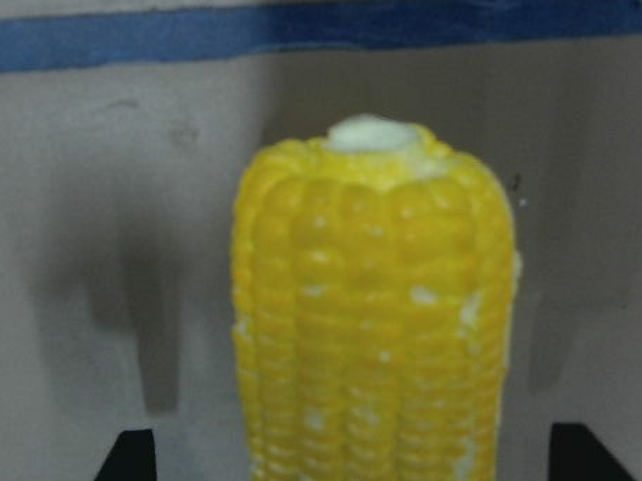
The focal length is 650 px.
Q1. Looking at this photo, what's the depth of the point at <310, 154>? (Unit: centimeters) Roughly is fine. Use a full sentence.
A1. Relative to the camera, the point at <310, 154> sits at a depth of 11 cm.

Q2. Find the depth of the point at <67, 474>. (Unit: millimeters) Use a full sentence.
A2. From the lens, the point at <67, 474> is about 161 mm away.

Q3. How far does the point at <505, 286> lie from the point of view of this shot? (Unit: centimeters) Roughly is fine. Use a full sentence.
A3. In this image, the depth of the point at <505, 286> is roughly 11 cm.

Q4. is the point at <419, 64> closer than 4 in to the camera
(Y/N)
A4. N

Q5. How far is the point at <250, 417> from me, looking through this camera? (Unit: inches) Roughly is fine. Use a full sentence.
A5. The point at <250, 417> has a depth from the camera of 5 in.

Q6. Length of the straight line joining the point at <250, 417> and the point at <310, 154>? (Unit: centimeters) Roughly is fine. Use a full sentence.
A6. The distance of the point at <250, 417> from the point at <310, 154> is about 5 cm.

